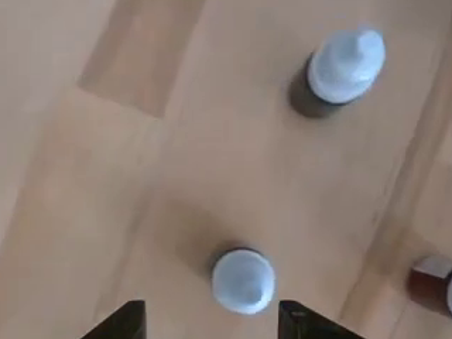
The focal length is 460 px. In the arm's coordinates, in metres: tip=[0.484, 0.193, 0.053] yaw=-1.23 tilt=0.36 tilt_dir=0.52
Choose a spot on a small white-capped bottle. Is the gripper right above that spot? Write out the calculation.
Small white-capped bottle: at (336, 76)
Going straight down, the gripper lands at: (212, 291)
Gap right in the image: about 0.032 m
Gap up in the image: about 0.063 m
Image right, in the arm's axes = (cos(yaw), sin(yaw)) = (cos(-1.23), sin(-1.23)) = (0.334, -0.942)
Image up, in the arm's axes = (-sin(yaw), cos(yaw)) = (0.942, 0.334)
Move = gap right * image right + gap up * image up = 0.032 * (0.334, -0.942) + 0.063 * (0.942, 0.334) = (0.070, -0.009) m
Goal = tip + move = (0.484, 0.193) + (0.070, -0.009) = (0.554, 0.184) m
Distance to move = sqrt(0.070^2 + (-0.009)^2) = 0.071 m
Lined up (within 0.02 m)? 0.071 >= 0.02, so no
